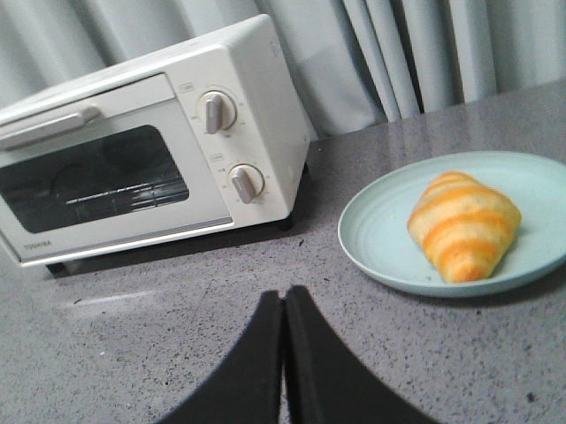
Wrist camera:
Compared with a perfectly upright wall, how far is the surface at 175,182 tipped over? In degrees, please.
1
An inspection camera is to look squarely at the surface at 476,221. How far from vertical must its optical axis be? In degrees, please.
29
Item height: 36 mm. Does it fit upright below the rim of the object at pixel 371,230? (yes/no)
no
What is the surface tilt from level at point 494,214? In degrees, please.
51
